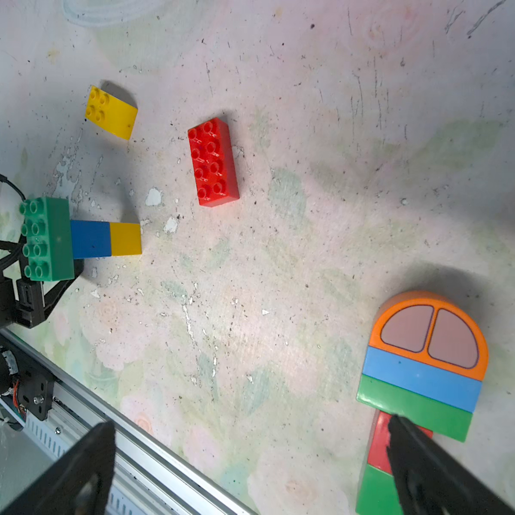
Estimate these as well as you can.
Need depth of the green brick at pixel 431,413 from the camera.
Roughly 18 cm.
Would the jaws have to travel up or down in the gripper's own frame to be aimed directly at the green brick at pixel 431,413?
Go down.
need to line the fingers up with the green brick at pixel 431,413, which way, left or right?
Right, that's it.
